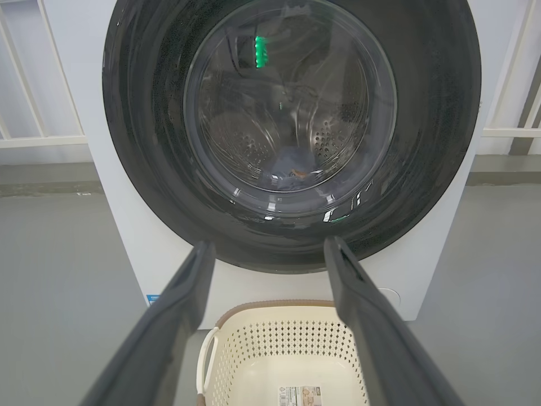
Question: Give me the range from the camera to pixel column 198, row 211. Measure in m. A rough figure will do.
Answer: Around 0.42 metres

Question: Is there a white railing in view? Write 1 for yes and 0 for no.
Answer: 1

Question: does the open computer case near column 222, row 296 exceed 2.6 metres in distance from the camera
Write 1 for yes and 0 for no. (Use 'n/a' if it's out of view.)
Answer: n/a

